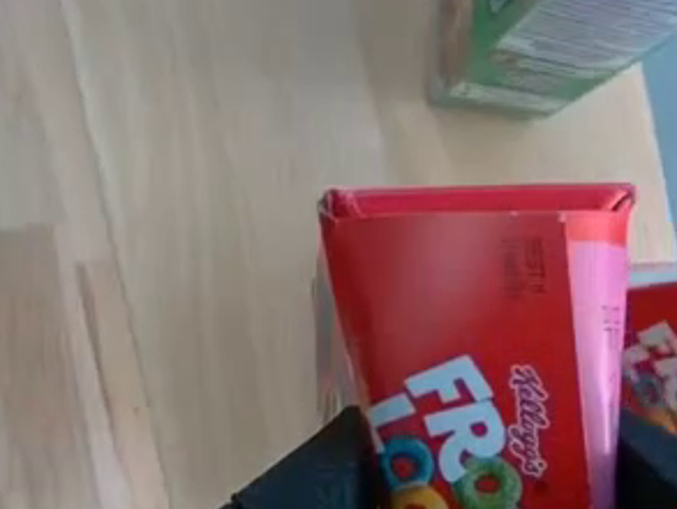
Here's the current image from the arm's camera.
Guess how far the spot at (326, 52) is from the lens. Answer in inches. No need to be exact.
The spot at (326, 52) sits about 10 inches away.
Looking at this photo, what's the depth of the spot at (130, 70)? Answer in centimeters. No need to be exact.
Approximately 24 centimeters.
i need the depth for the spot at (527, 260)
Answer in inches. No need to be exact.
About 4 inches from the camera.
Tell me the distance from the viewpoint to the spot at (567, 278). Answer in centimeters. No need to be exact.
About 9 centimeters from the camera.
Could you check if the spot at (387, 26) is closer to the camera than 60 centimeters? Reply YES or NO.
YES
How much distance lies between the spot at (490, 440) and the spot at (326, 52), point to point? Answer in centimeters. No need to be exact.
approx 19 centimeters
